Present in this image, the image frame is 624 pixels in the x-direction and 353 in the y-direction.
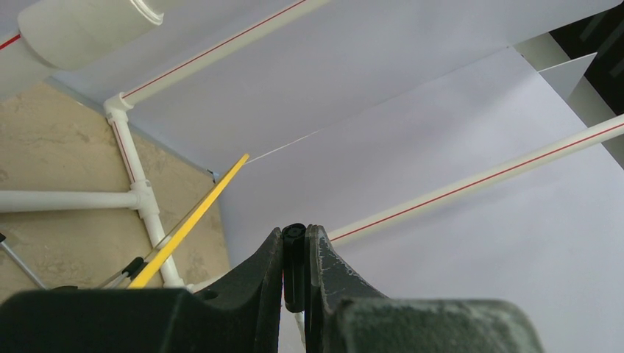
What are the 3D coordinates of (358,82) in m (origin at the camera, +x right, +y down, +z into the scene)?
(0.105, -0.243, 0.795)

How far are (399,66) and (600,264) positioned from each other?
60.3cm

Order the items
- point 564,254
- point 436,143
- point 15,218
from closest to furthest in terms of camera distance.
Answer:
1. point 15,218
2. point 564,254
3. point 436,143

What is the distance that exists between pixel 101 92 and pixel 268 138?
0.41 m

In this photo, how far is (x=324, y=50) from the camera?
665mm

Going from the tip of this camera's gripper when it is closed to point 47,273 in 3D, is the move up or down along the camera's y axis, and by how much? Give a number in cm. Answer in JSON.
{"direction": "down", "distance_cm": 9.2}

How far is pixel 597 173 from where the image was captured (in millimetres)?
684

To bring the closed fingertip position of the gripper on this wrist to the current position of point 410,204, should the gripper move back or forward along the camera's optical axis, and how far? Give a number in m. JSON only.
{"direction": "forward", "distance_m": 0.328}

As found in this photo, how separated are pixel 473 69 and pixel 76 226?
3.102 feet

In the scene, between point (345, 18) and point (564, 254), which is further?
point (564, 254)

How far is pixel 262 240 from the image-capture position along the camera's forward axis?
87.3 cm

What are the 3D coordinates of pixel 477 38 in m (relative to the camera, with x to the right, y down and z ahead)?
(0.399, -0.350, 0.780)

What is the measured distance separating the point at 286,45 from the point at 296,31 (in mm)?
35

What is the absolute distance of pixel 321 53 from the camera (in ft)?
2.20

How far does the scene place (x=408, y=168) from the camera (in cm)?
81.8

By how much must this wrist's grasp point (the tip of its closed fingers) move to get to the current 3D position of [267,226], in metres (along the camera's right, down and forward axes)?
(-0.130, 0.107, 0.736)

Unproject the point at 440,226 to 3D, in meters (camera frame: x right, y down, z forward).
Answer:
(0.292, 0.111, 0.747)

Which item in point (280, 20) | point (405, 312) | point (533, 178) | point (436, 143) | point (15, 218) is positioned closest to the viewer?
point (405, 312)

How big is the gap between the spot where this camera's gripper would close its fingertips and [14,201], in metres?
0.40

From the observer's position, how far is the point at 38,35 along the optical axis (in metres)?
0.16

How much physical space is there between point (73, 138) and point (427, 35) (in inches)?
28.73

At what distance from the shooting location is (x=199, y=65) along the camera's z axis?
558 millimetres

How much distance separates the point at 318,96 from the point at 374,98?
0.18m

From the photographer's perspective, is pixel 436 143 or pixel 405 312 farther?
pixel 436 143

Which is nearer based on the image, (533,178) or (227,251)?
(533,178)

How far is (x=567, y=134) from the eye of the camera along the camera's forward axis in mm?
732

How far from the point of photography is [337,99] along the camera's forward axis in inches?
32.65
